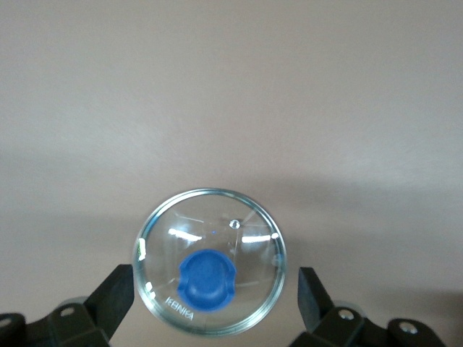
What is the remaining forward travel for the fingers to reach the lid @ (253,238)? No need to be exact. 16 cm
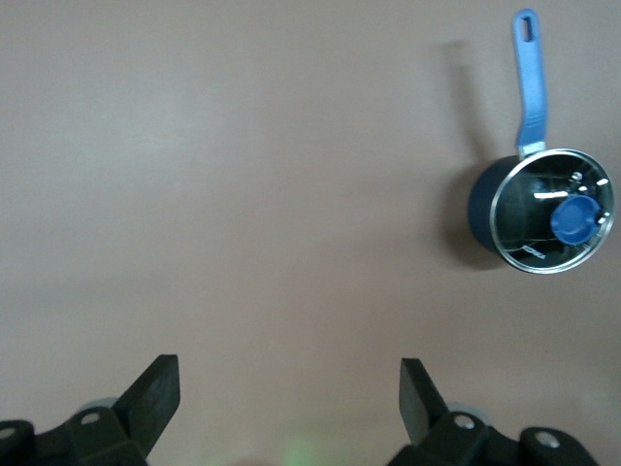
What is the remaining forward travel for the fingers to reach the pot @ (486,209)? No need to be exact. 36 cm
